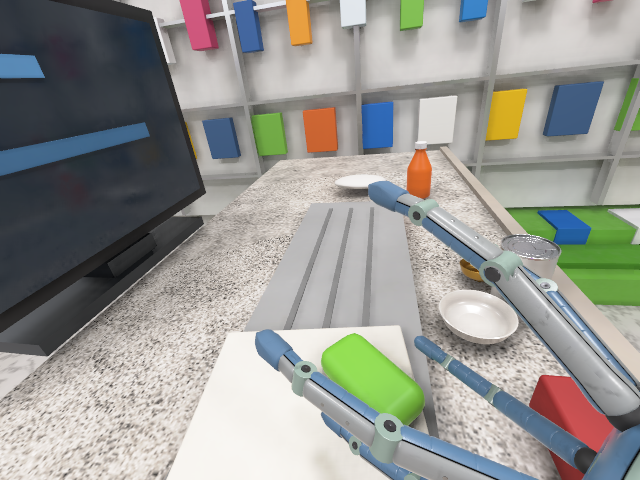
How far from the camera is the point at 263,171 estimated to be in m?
2.258

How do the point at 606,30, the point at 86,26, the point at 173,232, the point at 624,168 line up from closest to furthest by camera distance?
the point at 86,26 → the point at 173,232 → the point at 606,30 → the point at 624,168

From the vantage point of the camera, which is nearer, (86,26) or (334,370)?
(334,370)

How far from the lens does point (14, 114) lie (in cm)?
42.8

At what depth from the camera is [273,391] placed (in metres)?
0.324

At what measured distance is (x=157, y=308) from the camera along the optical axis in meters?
0.546

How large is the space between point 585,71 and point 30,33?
2.412 meters

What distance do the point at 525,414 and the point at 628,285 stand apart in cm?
209.1

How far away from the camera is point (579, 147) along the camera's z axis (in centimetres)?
186.6

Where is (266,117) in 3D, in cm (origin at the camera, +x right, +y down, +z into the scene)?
(-37.3, -85.5, 204.0)

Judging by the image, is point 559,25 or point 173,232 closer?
point 173,232

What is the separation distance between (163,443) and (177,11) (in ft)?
7.984

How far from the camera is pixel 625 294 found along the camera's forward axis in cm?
162.7

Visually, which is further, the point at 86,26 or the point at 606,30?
the point at 606,30

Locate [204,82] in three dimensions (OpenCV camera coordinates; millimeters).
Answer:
(-820, -1119, 2076)

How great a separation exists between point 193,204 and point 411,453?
9.051 ft

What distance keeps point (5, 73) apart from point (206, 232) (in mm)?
480

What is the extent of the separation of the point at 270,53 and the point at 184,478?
7.219ft

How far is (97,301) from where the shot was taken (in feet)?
1.749

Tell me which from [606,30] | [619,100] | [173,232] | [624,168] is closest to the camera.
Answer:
[173,232]

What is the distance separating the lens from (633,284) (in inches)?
62.63

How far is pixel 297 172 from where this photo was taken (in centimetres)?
128.9

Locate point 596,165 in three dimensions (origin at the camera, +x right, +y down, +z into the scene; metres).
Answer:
(1.796, -0.484, 1.897)
